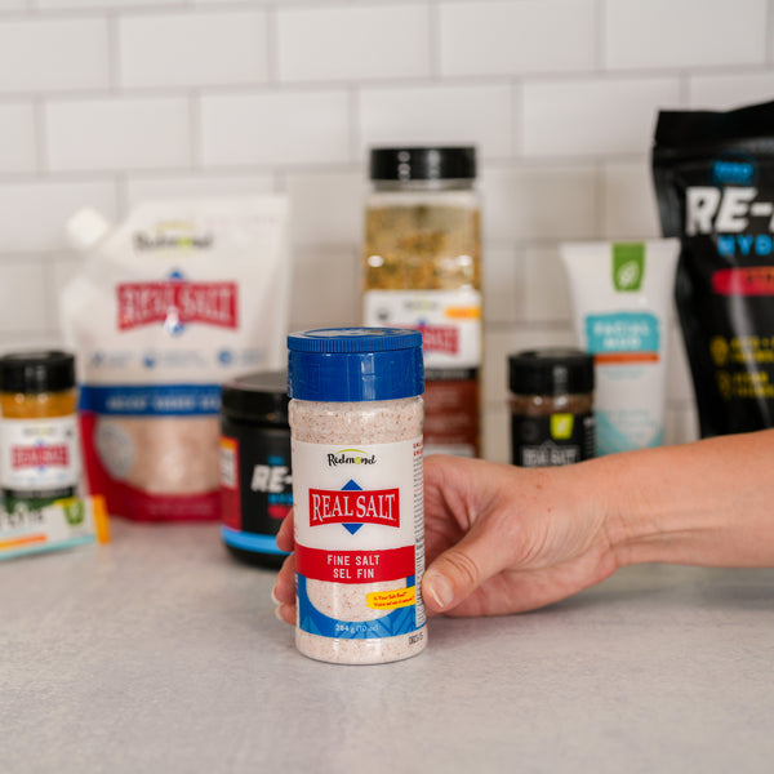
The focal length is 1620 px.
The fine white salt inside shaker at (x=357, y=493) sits 713 millimeters from the camera.
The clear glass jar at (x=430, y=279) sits 959 millimeters from the camera.
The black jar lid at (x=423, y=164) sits 956 millimeters from the camera.
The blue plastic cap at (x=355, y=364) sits 705 millimeters from the camera.
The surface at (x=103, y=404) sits 1002 millimeters from the camera.
